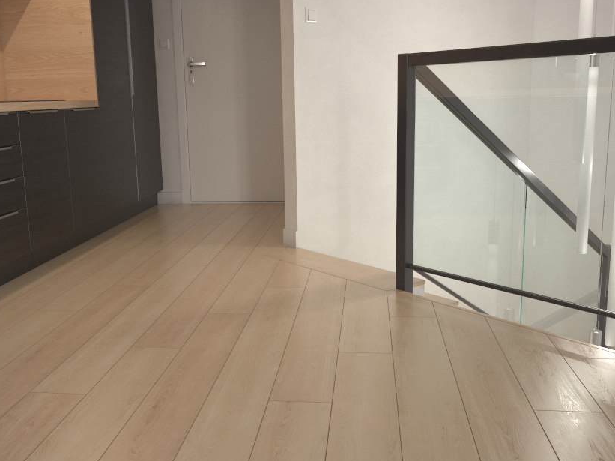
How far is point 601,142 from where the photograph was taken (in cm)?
218

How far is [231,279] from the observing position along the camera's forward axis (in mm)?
3139

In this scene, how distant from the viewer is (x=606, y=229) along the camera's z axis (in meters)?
2.21

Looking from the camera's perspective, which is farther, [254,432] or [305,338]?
[305,338]

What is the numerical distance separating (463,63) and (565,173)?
58cm

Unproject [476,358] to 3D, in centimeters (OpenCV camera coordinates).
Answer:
(54, 41, 217)

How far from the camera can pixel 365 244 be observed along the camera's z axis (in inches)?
162

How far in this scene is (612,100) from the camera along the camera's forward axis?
213 cm

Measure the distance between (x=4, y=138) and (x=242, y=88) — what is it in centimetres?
245

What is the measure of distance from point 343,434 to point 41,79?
330 cm

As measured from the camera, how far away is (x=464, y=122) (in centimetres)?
257

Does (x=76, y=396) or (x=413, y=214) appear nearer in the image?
(x=76, y=396)

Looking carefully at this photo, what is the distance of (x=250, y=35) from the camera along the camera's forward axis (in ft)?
16.8

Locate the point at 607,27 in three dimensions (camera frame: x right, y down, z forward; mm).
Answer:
(2165, -1466, 4878)

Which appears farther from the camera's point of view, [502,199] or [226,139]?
[226,139]

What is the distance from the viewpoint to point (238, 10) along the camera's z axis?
16.7 feet

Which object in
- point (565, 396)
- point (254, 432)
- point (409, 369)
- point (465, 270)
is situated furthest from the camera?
point (465, 270)

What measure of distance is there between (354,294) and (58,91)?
243 centimetres

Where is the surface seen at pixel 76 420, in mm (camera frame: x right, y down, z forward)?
(-624, 513, 1771)

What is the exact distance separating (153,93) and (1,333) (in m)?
3.08

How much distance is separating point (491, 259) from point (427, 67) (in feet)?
2.63

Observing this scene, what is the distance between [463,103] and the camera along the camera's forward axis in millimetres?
2563

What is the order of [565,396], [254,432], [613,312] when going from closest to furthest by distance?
[254,432] → [565,396] → [613,312]
